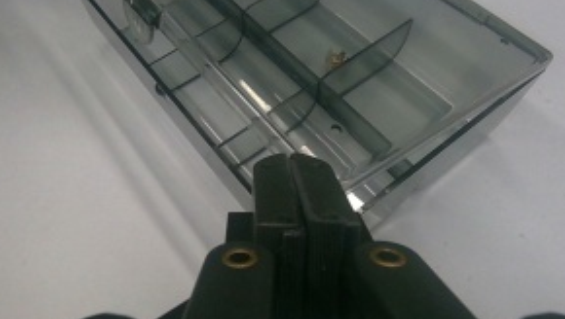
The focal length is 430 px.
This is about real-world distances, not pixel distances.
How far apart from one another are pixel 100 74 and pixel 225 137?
0.083m

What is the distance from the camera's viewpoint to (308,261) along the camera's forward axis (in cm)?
7.6

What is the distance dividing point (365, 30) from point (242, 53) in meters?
0.069

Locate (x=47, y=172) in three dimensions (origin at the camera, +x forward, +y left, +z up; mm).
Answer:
(196, 114, -6)

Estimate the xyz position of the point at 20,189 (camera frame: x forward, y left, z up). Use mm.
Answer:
(191, 125, -14)

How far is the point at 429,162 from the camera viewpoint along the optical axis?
152 millimetres

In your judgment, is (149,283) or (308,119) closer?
(149,283)

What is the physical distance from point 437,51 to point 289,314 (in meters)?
0.170

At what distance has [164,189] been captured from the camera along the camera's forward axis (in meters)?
0.192

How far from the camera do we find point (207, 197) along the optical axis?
0.191 meters

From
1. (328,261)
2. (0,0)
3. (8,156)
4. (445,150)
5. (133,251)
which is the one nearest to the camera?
(328,261)

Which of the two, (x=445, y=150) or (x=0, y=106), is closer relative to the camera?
(x=445, y=150)

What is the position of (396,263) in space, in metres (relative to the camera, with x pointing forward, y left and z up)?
(0.072, -0.019, -0.017)

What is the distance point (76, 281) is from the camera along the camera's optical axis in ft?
0.559

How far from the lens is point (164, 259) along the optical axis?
17.6 cm

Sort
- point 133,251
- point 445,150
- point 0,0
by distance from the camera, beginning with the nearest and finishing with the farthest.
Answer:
1. point 445,150
2. point 133,251
3. point 0,0

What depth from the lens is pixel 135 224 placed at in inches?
7.22

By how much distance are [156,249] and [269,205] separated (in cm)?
11.2

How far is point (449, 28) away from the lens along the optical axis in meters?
0.195

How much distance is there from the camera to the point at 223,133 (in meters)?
0.207

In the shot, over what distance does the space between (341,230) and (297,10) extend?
7.70 inches

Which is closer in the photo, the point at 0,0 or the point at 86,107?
the point at 86,107

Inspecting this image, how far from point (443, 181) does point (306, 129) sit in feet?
0.215
